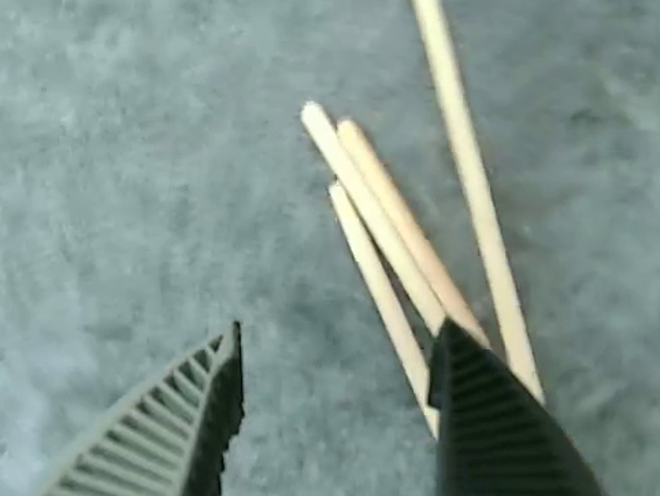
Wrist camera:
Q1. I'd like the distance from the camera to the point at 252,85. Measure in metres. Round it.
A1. 0.16

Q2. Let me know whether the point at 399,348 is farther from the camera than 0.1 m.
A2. yes

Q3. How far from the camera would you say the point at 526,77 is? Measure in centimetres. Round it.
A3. 17

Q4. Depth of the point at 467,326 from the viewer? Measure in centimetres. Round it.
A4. 16

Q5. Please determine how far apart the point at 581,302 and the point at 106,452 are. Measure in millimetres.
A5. 123

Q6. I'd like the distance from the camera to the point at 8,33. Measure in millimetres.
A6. 165

